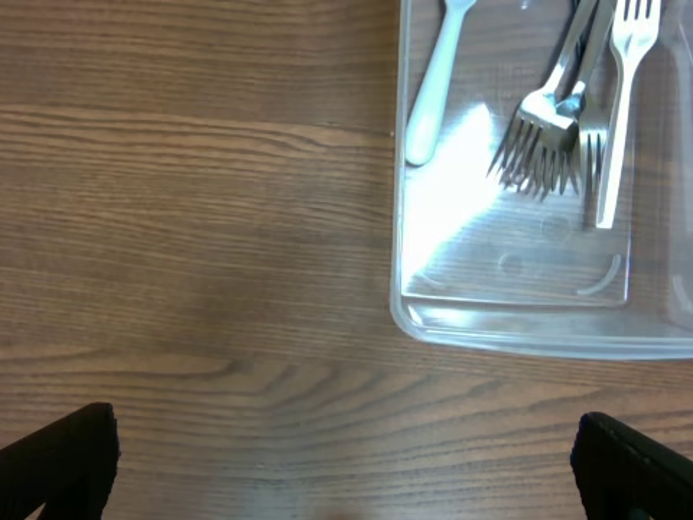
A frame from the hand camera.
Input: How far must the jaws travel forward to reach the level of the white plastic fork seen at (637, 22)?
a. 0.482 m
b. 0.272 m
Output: b
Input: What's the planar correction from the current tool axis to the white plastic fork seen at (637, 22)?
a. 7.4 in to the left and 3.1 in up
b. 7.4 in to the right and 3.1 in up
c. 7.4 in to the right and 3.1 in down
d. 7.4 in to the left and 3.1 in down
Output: b
